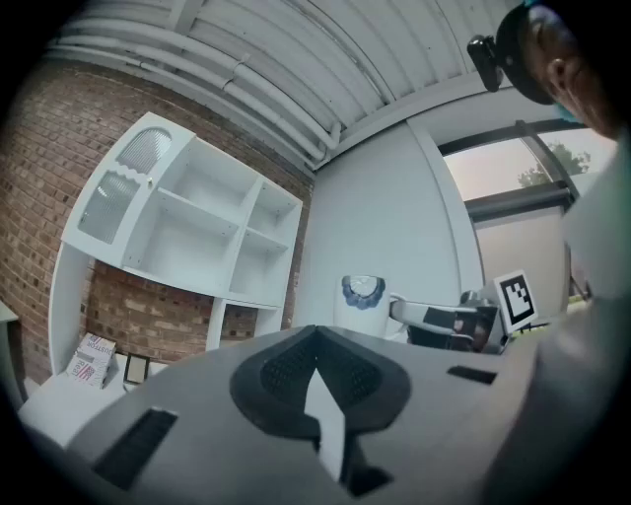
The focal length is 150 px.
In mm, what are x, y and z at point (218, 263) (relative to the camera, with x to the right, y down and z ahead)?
(-542, 62, 743)

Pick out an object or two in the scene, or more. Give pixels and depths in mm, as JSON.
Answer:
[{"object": "cup", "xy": [362, 300], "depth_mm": 165}]

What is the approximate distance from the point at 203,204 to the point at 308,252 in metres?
0.836

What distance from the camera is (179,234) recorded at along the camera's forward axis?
24.10 inches

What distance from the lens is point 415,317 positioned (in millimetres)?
149

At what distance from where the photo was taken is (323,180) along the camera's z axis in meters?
1.470

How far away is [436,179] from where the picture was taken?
65.7cm

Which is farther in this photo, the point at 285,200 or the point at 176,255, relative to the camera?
the point at 285,200

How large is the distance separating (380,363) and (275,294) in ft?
2.561

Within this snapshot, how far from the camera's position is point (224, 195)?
0.804m

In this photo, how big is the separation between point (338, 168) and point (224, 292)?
1430mm

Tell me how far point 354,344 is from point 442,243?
790mm

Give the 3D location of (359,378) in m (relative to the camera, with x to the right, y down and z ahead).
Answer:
(0.023, 0.065, 0.062)

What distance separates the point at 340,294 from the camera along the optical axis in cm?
18.7

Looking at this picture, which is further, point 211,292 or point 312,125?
point 312,125

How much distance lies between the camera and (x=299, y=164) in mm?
1422

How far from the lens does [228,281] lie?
0.564 metres
